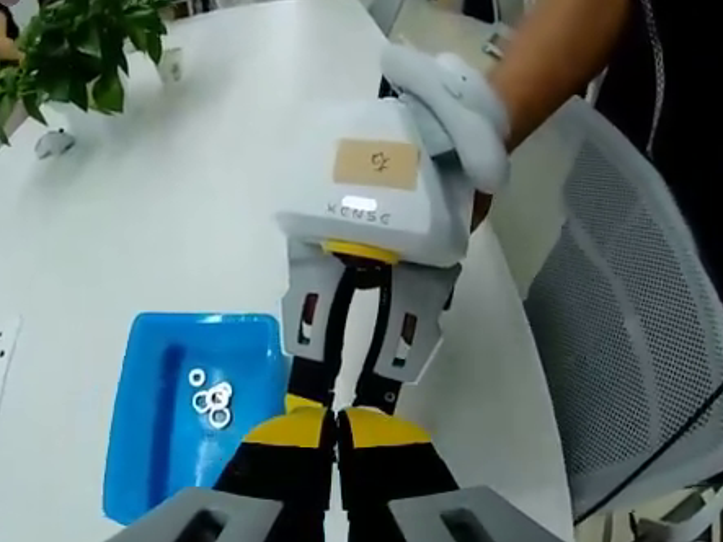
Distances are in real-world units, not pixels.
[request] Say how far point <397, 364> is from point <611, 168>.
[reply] Roughly 11.6 in
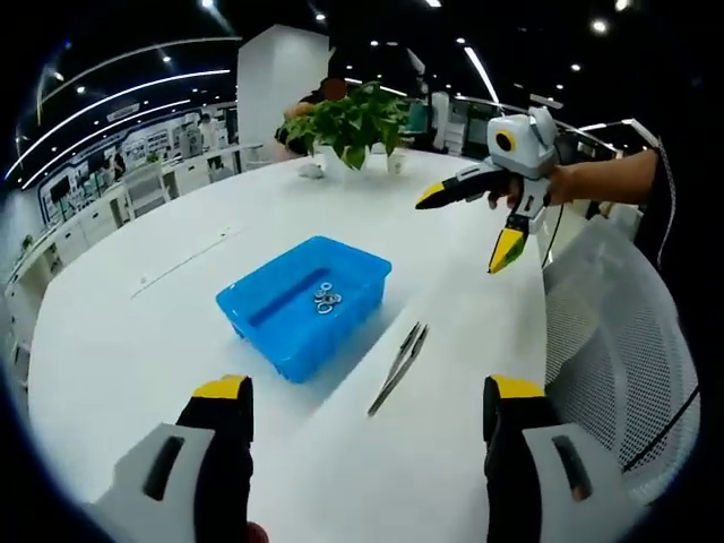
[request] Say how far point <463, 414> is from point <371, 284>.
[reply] Roughly 6.4 in
